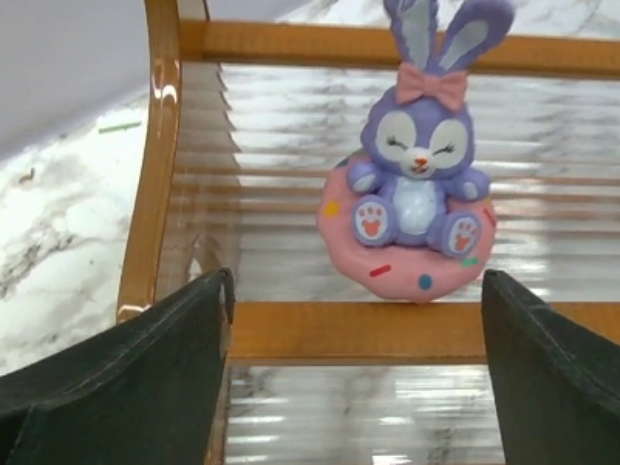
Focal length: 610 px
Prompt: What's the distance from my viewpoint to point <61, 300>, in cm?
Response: 37.7 centimetres

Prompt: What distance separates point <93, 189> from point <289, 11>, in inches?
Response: 8.1 inches

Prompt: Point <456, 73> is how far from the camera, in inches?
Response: 7.1 inches

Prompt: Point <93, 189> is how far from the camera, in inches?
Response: 16.1 inches

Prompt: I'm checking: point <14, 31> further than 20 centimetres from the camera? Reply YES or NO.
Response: YES

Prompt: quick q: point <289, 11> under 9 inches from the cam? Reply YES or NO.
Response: NO

